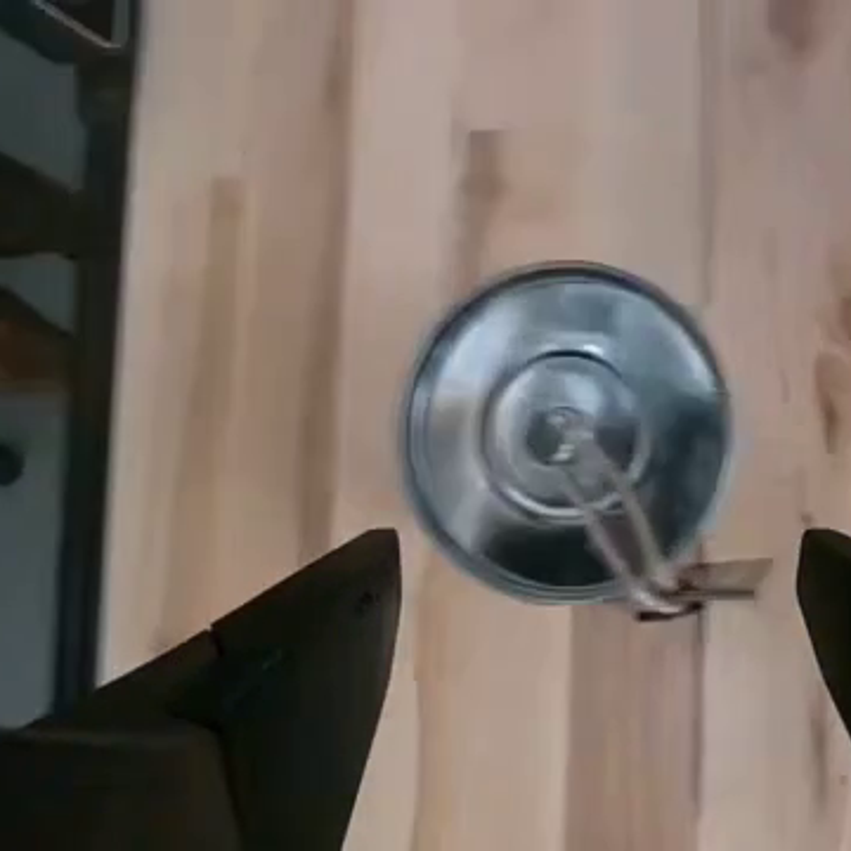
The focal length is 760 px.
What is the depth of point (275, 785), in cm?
6.6
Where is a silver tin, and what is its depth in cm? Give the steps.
Pixel: (570, 343)
Edge pixels: (403, 432), (729, 432)
Size in pixels = 729 − 403 = 326 px
Actual size ≈ 7.4 cm
Depth = focal length × actual size / size in pixels = 760 × 7.4 / 326 = 17.3 cm
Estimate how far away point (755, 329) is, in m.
0.250
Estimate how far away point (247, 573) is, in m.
0.288
